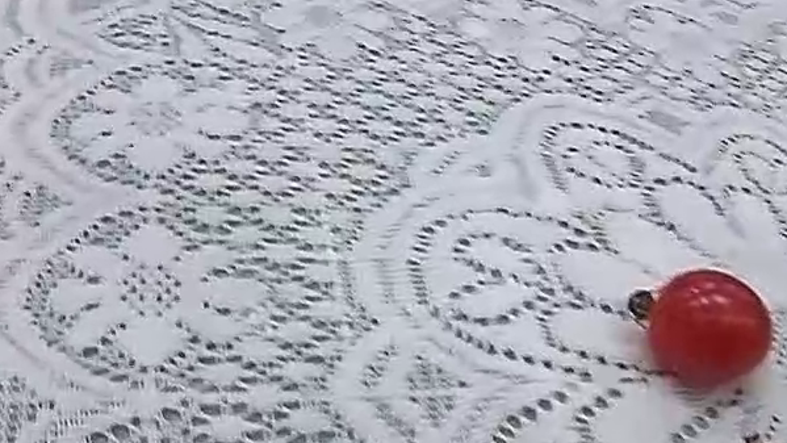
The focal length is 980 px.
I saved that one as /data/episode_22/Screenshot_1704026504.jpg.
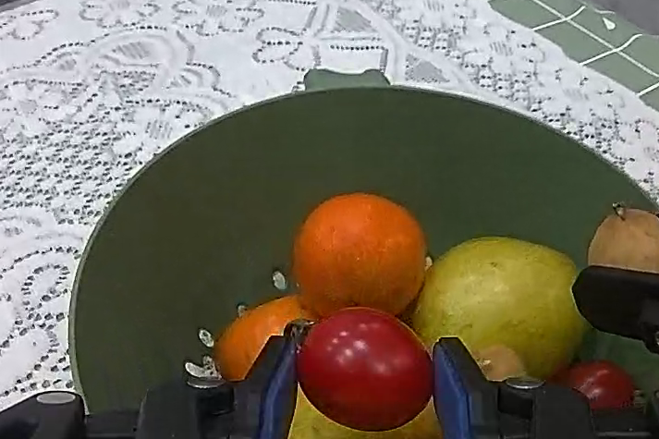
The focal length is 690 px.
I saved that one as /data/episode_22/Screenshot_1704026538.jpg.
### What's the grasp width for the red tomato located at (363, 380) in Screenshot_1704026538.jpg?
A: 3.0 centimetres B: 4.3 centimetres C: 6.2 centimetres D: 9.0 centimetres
A: 3.0 centimetres

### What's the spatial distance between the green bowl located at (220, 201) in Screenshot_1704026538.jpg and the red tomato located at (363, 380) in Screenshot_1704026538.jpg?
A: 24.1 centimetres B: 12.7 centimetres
B: 12.7 centimetres

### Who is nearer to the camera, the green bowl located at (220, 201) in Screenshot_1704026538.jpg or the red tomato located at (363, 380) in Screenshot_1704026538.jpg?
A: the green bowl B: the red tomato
B: the red tomato

